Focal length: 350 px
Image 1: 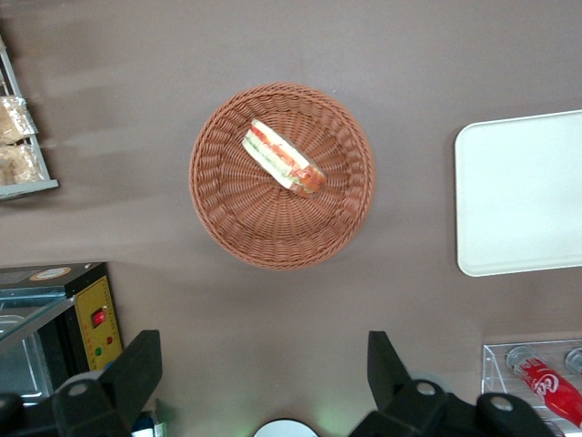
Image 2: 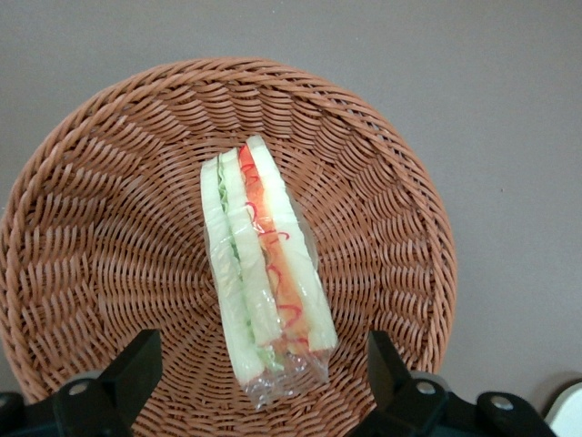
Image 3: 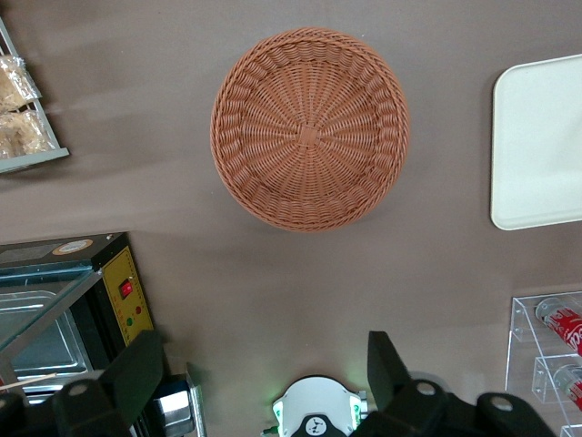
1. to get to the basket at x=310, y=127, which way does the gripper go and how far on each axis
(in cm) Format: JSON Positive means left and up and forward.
{"left_cm": -4.1, "up_cm": 13.5, "forward_cm": 42.0}
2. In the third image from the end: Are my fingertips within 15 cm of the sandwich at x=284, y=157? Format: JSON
{"value": false}
